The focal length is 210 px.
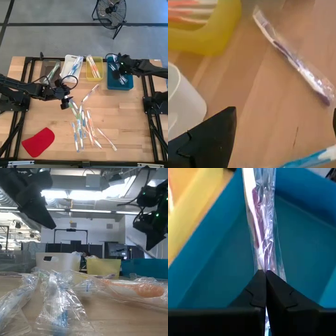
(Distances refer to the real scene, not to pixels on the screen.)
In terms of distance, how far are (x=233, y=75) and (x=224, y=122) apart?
0.21 metres

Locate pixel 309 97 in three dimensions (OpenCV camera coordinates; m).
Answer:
(0.071, 0.017, 0.251)

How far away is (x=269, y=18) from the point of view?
1.081 feet

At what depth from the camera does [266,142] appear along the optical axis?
0.791ft

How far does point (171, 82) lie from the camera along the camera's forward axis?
0.31m

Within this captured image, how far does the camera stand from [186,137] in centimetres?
7.2

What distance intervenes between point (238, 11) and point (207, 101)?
0.507ft

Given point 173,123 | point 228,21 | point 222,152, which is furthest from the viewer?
point 228,21

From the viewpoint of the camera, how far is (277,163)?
0.23 meters

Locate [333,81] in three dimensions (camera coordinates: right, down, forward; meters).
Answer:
(0.103, -0.004, 0.253)

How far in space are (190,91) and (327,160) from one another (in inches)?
6.44

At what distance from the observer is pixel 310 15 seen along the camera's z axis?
1.022 feet

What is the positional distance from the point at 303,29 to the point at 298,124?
0.473 ft

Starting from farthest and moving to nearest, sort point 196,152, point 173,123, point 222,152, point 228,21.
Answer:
point 228,21, point 173,123, point 222,152, point 196,152

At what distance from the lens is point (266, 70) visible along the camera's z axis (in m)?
0.29

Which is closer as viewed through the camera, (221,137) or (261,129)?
(221,137)

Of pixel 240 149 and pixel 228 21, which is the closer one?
pixel 240 149

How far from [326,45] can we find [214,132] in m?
0.24

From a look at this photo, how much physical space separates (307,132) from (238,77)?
0.396 feet

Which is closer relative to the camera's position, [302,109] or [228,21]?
[302,109]

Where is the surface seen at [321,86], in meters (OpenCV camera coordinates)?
(0.086, 0.003, 0.250)

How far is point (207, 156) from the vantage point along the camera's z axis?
70 mm

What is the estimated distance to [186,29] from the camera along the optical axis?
13.61 inches
